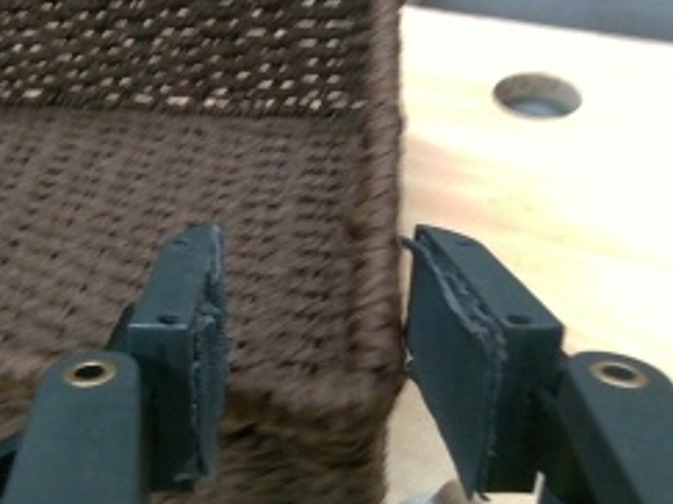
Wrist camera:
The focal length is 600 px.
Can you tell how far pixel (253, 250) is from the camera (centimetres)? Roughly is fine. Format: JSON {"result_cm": 27}
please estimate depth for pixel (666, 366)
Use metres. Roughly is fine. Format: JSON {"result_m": 0.24}
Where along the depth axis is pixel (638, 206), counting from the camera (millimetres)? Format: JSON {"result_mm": 304}
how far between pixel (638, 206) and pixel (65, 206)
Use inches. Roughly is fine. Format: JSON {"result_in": 11}
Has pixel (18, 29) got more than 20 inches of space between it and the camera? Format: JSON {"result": false}
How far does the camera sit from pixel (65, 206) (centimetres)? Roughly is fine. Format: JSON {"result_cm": 29}
